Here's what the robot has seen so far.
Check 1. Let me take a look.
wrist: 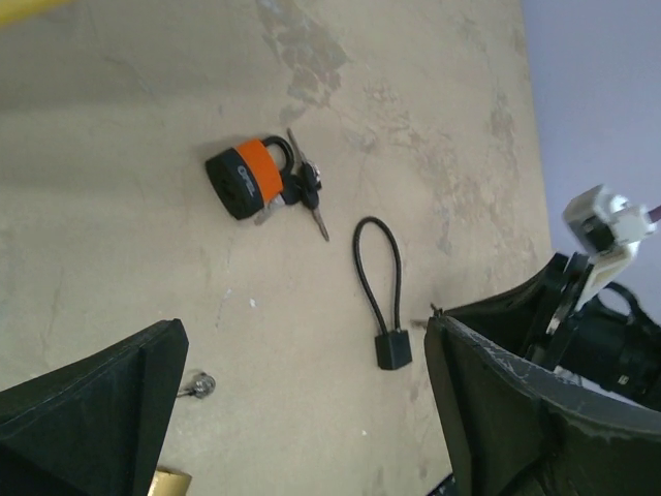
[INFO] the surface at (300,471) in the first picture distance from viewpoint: 33 cm
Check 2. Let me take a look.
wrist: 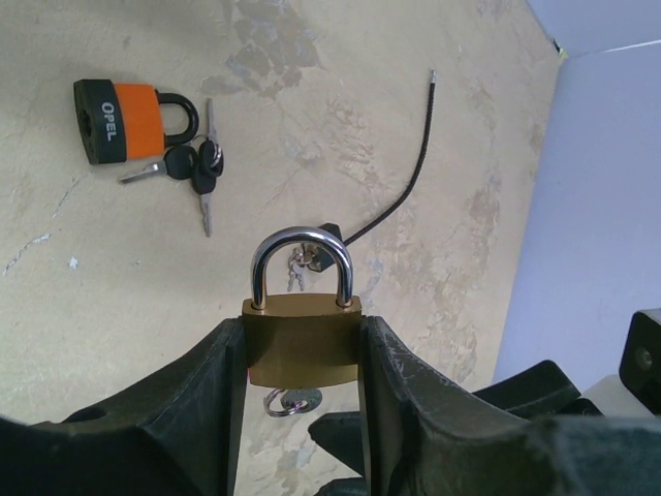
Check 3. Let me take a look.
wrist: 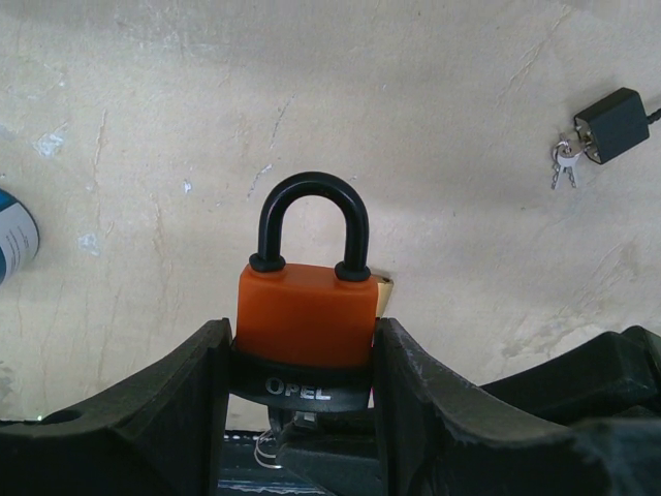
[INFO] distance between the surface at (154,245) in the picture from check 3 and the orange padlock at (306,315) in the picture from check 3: 21 cm
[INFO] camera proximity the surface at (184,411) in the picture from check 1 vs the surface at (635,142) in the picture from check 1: The surface at (184,411) in the picture from check 1
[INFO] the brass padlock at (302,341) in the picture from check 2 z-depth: 14 cm
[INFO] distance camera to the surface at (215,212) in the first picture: 30 cm
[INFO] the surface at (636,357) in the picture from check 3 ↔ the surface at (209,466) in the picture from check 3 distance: 12 cm
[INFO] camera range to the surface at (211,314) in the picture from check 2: 33 cm
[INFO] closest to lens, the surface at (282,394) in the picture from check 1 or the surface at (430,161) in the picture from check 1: The surface at (282,394) in the picture from check 1
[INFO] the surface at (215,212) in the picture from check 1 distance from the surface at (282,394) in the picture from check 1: 14 cm
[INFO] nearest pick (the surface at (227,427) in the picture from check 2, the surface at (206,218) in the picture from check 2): The surface at (227,427) in the picture from check 2
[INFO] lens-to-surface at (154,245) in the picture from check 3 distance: 31 cm
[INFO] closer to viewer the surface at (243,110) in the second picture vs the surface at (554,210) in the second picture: The surface at (243,110) in the second picture
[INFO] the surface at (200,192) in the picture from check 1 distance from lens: 29 cm
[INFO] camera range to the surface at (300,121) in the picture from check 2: 37 cm
